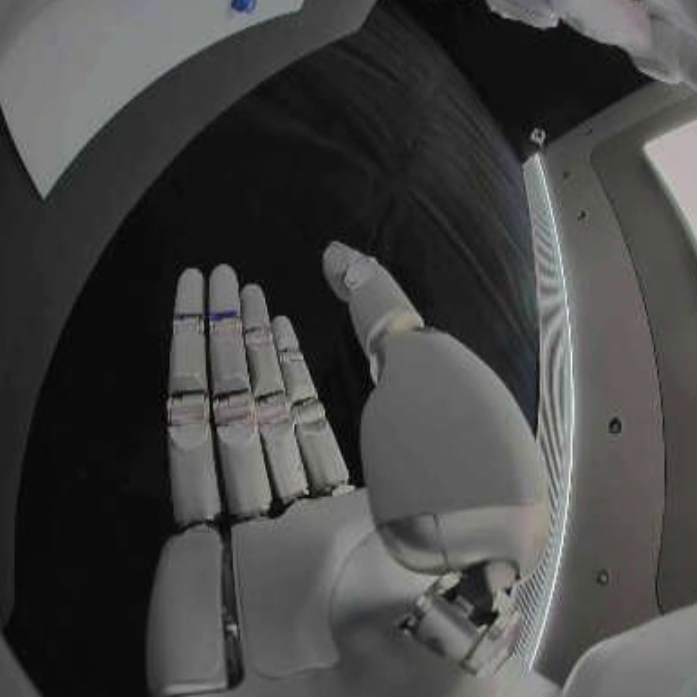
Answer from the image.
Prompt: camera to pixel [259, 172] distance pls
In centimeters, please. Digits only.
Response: 58

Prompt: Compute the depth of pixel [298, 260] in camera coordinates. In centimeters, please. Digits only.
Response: 59

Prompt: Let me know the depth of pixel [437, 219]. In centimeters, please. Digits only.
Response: 90

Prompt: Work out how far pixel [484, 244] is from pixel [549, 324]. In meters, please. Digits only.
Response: 0.61

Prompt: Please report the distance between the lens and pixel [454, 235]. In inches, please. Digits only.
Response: 37

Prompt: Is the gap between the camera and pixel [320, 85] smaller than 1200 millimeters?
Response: yes

